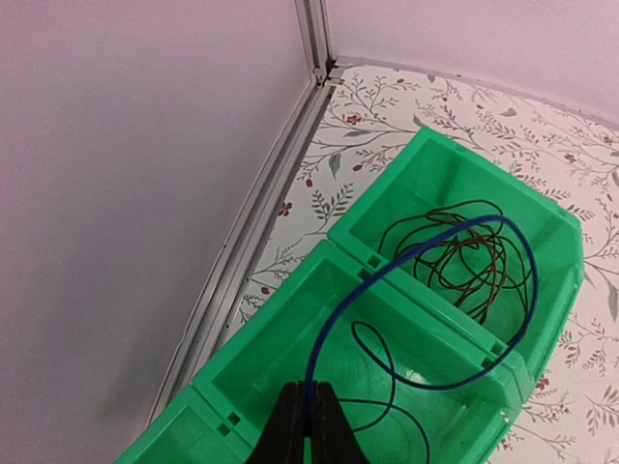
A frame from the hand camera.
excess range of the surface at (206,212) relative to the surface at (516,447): 5 inches.
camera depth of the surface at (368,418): 8 inches.
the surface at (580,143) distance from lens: 12 inches.
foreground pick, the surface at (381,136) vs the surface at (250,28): The surface at (250,28).
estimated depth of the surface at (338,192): 12 inches.
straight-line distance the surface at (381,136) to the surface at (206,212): 8 inches.
